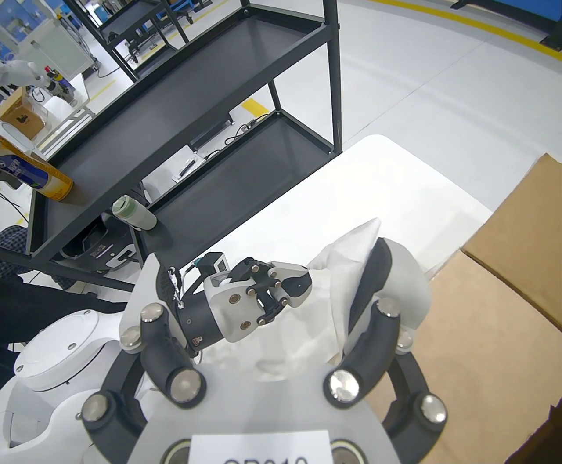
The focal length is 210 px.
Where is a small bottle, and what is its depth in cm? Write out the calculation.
Location: (125, 208)
Edge pixels: (129, 223), (140, 203)
Apparent span = sqrt((140 - 129)^2 + (223 - 203)^2) = 23 px
Real span ≈ 7.6 cm
Depth = focal length * real span / apparent span = 210 * 7.6 / 23 = 69.4 cm
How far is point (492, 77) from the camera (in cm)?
110.9
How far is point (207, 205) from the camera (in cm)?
75.1
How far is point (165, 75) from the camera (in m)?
0.558
